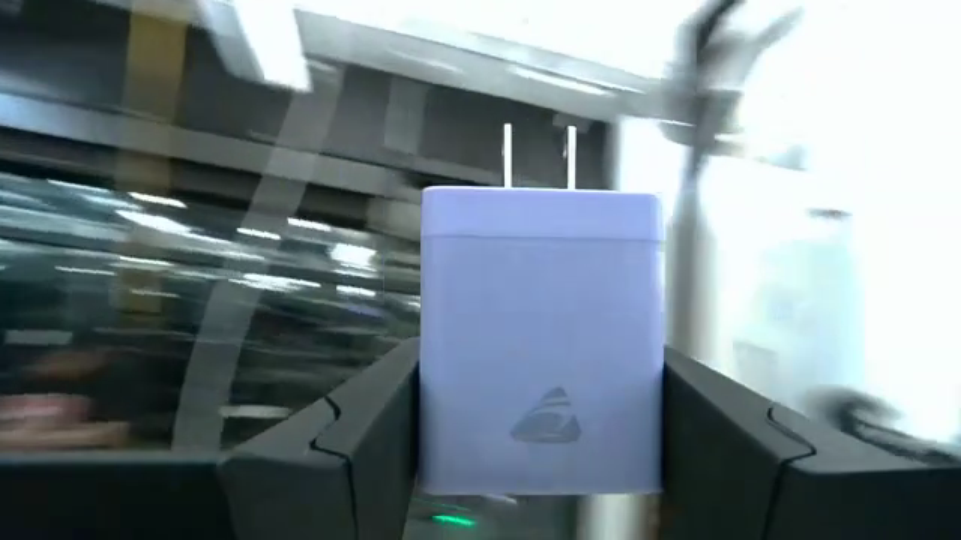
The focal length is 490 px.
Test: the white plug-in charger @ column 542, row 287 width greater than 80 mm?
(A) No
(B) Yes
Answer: (A) No
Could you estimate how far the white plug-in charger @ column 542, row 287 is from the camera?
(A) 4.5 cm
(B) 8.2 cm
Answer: (B) 8.2 cm
